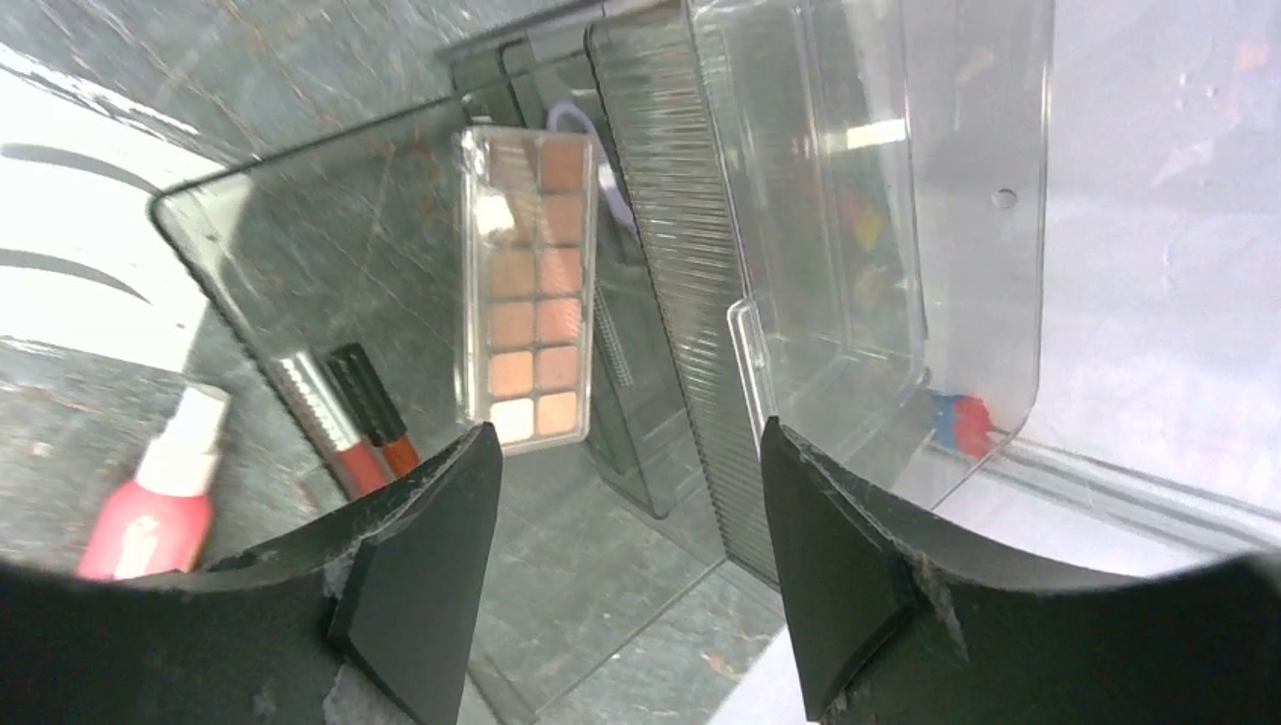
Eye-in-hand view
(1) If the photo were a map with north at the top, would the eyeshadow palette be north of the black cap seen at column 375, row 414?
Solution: yes
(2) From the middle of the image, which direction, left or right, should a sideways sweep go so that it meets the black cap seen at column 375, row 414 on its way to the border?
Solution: left
